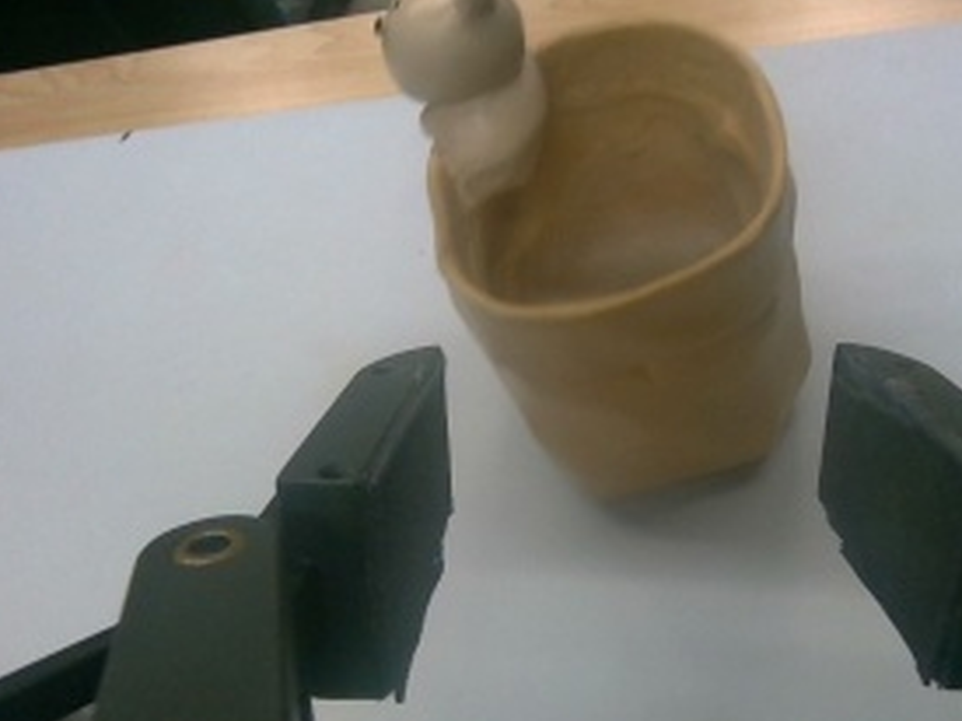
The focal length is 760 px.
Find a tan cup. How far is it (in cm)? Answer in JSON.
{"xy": [680, 131], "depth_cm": 17.2}
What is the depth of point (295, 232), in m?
0.270
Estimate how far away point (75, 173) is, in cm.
32.7
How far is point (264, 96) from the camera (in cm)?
36.4
